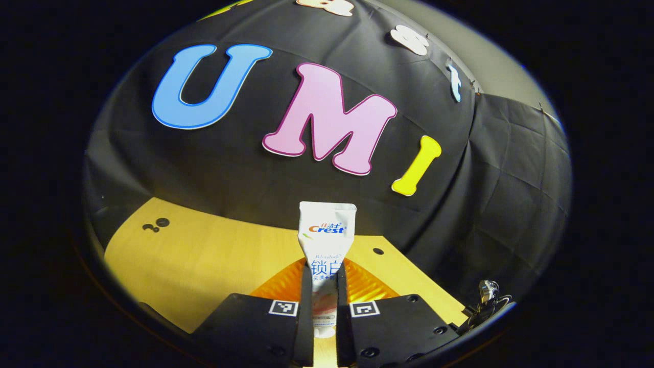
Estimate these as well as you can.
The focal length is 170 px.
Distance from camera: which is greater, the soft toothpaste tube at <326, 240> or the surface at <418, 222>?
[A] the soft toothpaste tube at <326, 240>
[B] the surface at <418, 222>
[B] the surface at <418, 222>
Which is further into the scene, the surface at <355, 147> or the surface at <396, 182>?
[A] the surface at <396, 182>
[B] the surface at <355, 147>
[A] the surface at <396, 182>
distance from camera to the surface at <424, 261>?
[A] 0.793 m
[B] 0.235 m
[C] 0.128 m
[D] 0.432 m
[A] 0.793 m
